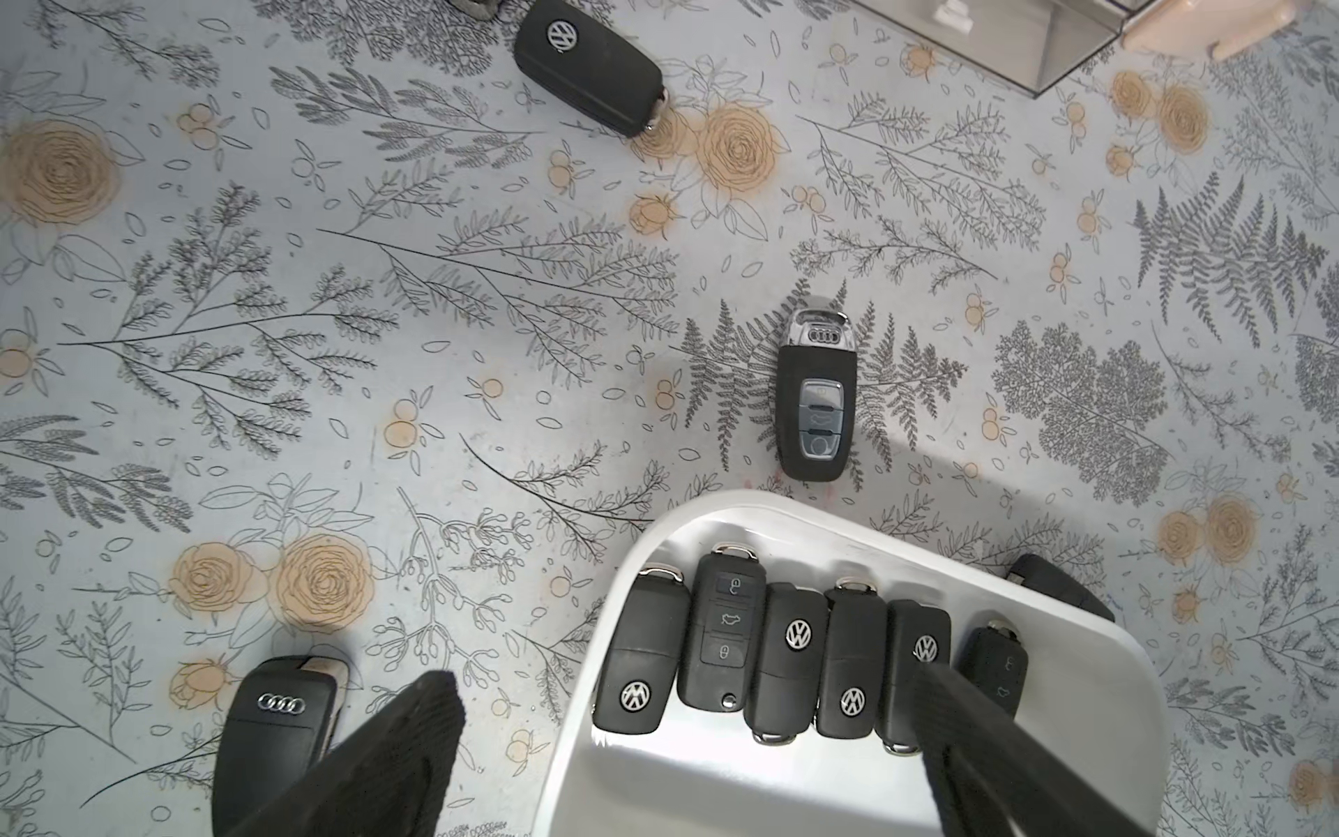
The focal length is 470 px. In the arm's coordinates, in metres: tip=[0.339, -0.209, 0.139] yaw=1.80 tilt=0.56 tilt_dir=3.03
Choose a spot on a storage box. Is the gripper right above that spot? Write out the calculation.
Storage box: at (796, 514)
Spot straight below the gripper: (623, 551)
Offset right in the picture: about 0.057 m
Offset up in the picture: about 0.023 m
Picture right, in the arm's axes = (cos(yaw), sin(yaw)) = (cos(1.80), sin(1.80)) = (-0.227, 0.974)
Picture up, in the arm's axes = (-sin(yaw), cos(yaw)) = (-0.974, -0.227)
Move = offset right * picture right + offset up * picture up = 0.057 * (-0.227, 0.974) + 0.023 * (-0.974, -0.227) = (-0.035, 0.050) m
New position = tip + move = (0.339, -0.209) + (-0.035, 0.050) = (0.304, -0.159) m
Distance to move = sqrt((-0.035)^2 + 0.050^2) = 0.061 m
Lined up (within 0.02 m)? 0.061 >= 0.02, so no
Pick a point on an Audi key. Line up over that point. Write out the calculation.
Audi key: at (817, 406)
Spot straight below the gripper: (623, 551)
Offset right in the picture: about 0.092 m
Offset up in the picture: about 0.063 m
Picture right, in the arm's axes = (cos(yaw), sin(yaw)) = (cos(1.80), sin(1.80)) = (-0.227, 0.974)
Picture up, in the arm's axes = (-sin(yaw), cos(yaw)) = (-0.974, -0.227)
Move = offset right * picture right + offset up * picture up = 0.092 * (-0.227, 0.974) + 0.063 * (-0.974, -0.227) = (-0.082, 0.075) m
New position = tip + move = (0.339, -0.209) + (-0.082, 0.075) = (0.257, -0.134) m
Distance to move = sqrt((-0.082)^2 + 0.075^2) = 0.111 m
Lined up to begin with (within 0.02 m)? 0.111 >= 0.02, so no
